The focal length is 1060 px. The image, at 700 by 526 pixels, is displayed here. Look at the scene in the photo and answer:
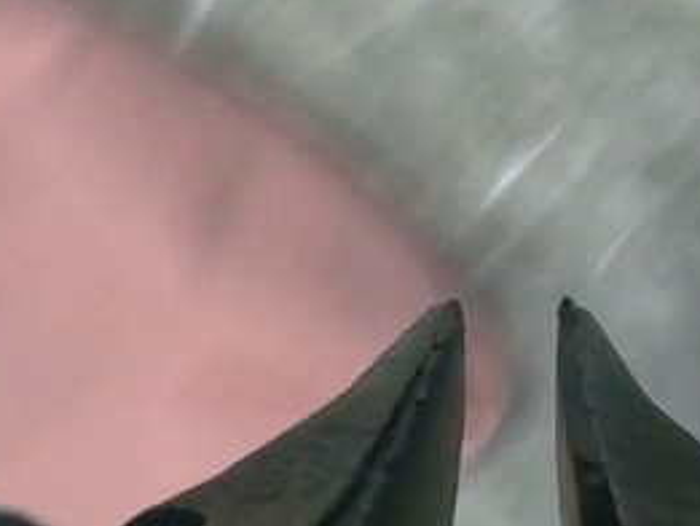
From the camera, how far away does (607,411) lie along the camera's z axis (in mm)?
99

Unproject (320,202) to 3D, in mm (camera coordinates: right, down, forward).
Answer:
(-5, -12, 205)

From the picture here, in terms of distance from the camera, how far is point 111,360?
0.694 feet

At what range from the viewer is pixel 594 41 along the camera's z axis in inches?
7.39

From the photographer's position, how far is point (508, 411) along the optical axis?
8.43 inches

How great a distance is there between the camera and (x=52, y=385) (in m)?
0.214

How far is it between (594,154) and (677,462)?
0.116 m

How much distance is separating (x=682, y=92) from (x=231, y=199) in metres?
0.086

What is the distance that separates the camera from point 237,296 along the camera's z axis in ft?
0.677

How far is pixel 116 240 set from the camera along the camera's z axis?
8.01 inches

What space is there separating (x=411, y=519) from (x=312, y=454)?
0.41 inches

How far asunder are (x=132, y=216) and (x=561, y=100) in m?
0.081

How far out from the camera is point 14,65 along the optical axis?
0.612 ft

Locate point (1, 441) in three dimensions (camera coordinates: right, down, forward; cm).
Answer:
(-6.5, 3.3, 21.8)

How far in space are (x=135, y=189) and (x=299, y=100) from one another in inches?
1.32

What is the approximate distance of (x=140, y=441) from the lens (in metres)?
0.215

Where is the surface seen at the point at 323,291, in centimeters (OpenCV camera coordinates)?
(-0.5, 0.5, 20.6)

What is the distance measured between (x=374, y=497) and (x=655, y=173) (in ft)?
0.422
